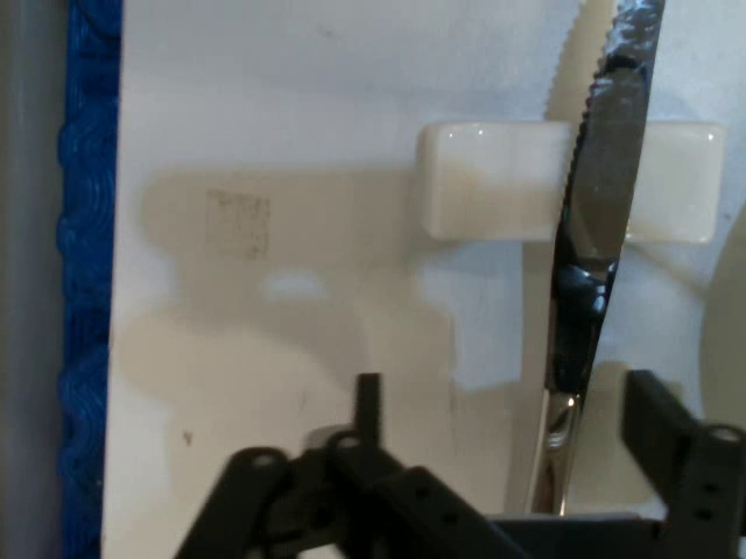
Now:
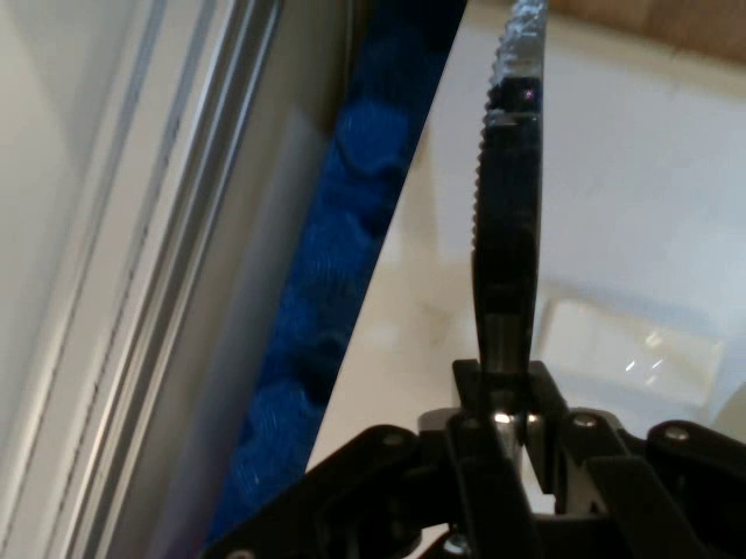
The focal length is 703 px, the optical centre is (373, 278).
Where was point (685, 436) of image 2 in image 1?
on the gripper
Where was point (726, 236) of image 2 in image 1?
out of view
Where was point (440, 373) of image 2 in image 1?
[289, 319]
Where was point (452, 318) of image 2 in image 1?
[287, 225]
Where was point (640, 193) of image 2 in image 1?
out of view
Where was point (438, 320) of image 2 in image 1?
[265, 235]
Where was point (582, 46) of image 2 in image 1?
out of view
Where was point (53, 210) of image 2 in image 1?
out of view
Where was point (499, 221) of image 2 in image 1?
moved
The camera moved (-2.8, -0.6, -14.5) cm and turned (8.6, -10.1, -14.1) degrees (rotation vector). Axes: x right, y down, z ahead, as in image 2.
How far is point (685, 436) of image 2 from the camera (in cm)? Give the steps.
In image 1: it moves with the camera, so can't triangulate
Depth: about 13.5 cm
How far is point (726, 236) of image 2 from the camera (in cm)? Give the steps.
In image 1: out of view, so can't triangulate
Depth: about 31.8 cm
